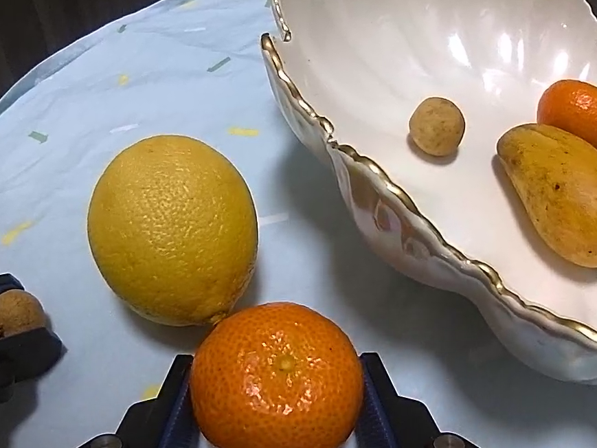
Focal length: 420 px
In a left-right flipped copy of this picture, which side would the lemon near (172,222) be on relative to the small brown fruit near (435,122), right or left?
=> Right.
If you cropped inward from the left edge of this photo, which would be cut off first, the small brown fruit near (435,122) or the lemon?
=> The lemon.
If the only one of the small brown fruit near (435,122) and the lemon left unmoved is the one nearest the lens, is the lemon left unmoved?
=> Yes.
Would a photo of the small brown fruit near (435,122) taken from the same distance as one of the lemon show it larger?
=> No.
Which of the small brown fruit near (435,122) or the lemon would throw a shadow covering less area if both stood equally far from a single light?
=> The small brown fruit.
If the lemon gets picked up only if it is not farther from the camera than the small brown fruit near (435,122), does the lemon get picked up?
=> Yes.
